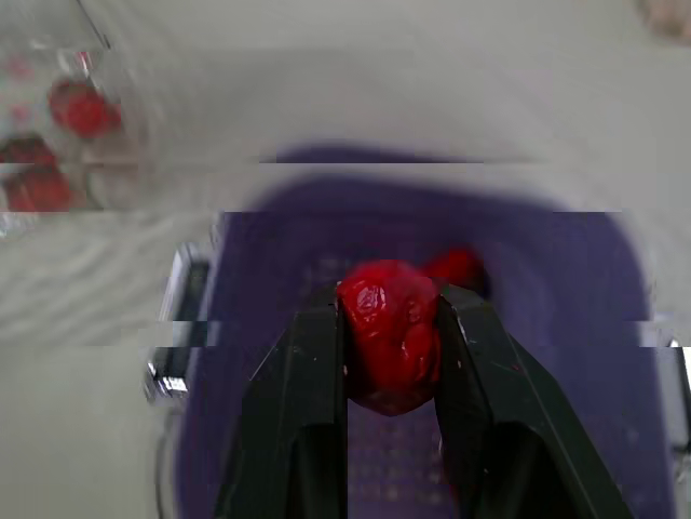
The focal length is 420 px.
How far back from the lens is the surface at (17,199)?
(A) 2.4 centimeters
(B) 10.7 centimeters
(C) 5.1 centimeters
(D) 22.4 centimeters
D
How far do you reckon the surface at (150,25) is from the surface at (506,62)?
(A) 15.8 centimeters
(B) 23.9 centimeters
B
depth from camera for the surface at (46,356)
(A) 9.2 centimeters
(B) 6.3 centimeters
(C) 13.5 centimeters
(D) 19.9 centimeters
D
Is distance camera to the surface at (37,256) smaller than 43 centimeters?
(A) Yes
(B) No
A
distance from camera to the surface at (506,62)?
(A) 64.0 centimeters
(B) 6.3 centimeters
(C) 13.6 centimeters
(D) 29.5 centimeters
D
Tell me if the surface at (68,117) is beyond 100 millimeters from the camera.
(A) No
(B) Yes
B
